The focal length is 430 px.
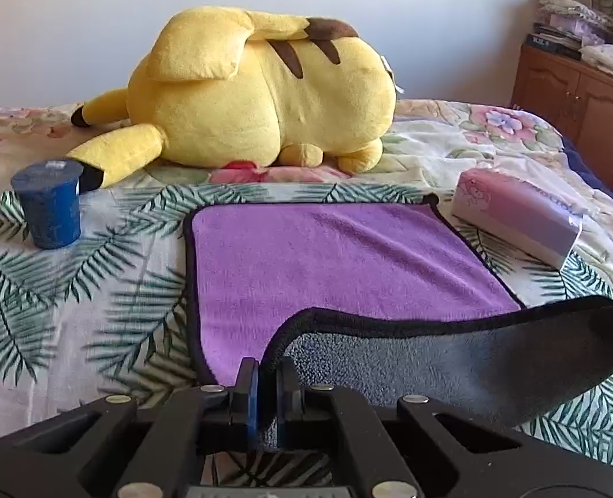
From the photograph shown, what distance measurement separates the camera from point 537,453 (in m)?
0.07

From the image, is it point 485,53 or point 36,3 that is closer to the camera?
point 36,3

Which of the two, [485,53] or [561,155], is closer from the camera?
[561,155]

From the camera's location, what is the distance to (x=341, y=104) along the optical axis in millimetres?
558

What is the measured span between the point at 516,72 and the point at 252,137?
5.407 ft

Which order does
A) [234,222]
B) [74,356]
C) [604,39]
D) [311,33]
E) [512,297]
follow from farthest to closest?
[604,39], [311,33], [234,222], [512,297], [74,356]

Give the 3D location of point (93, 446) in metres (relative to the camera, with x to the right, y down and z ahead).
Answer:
(-0.039, 0.037, 0.067)

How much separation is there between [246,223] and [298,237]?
0.05m

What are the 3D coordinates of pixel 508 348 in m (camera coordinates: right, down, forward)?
(0.112, 0.053, 0.214)

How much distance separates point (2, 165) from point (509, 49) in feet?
6.14

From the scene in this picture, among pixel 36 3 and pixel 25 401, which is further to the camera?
pixel 36 3

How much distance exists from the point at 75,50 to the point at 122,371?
1.45 m

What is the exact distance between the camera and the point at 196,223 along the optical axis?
389mm

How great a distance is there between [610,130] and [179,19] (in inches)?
56.34

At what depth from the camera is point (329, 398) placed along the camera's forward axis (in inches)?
3.86

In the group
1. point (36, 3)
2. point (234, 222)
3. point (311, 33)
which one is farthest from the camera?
point (36, 3)

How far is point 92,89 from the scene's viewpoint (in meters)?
1.34

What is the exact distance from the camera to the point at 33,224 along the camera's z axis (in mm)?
318

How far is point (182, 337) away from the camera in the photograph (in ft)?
0.89

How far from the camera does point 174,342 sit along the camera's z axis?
0.878 feet

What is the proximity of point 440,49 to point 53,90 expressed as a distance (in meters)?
1.49

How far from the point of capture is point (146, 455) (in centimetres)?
6.5

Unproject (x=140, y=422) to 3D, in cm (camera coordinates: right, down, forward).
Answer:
(-3.6, 3.7, 8.3)
